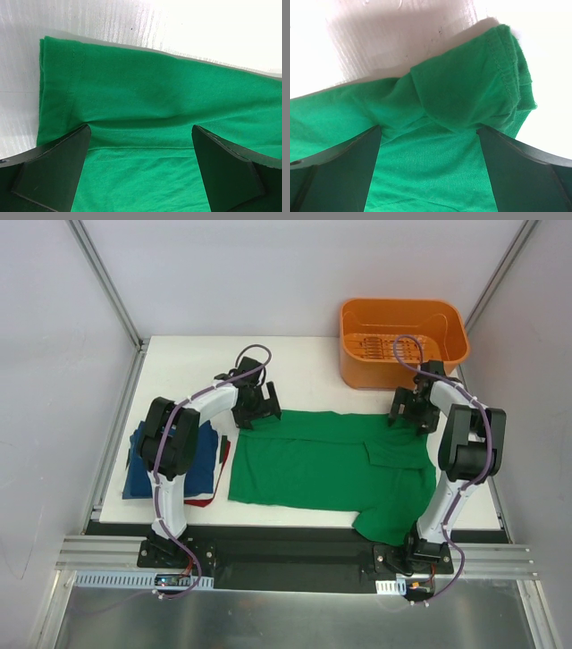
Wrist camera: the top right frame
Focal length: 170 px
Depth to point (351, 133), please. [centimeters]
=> Depth: 15.6cm.
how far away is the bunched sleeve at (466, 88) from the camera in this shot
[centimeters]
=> Its depth is about 12.8cm.
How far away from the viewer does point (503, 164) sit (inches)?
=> Close to 3.9in.
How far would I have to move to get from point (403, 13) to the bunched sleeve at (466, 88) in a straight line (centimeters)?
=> I get 7.0cm.
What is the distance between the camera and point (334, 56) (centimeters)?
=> That's 13.6cm.
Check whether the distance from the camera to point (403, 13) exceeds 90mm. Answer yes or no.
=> yes
